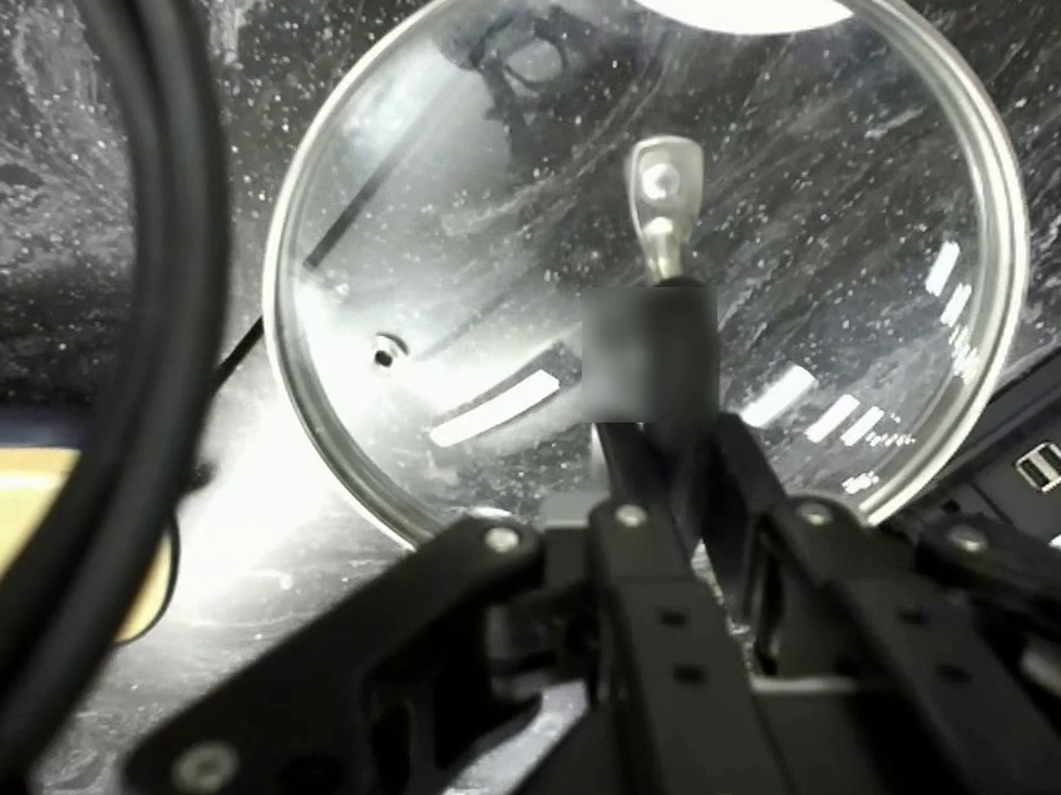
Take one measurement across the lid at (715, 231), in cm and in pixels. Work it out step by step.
Physical span: about 16.4 cm
Opposite edges: (270, 251), (1024, 218)
Span in pixels = sqrt((1024 - 270)^2 + (251 - 218)^2) = 755 px
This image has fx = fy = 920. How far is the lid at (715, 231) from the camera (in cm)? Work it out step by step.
Depth = focal length * physical span / span in pixels = 920 * 16.4 / 755 = 20.0 cm
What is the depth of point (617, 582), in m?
0.105
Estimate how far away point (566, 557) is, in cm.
12.6
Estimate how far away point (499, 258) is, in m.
0.208
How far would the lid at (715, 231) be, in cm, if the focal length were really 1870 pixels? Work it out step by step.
Depth = focal length * physical span / span in pixels = 1870 * 16.4 / 755 = 40.6 cm
